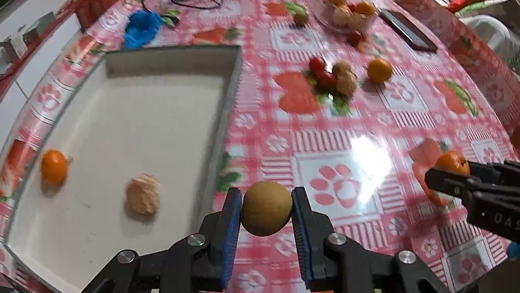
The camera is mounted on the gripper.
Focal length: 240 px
### If I poke the peeled tangerine at pixel (143,195) on its left side, will it slide toward the centre of the photo?
Options: yes | no
yes

### To keep the peeled tangerine at pixel (143,195) from colliding with the round brown-yellow fruit at pixel (266,207), which sideways direction in the image should it not be moved, right or left?
Options: right | left
right

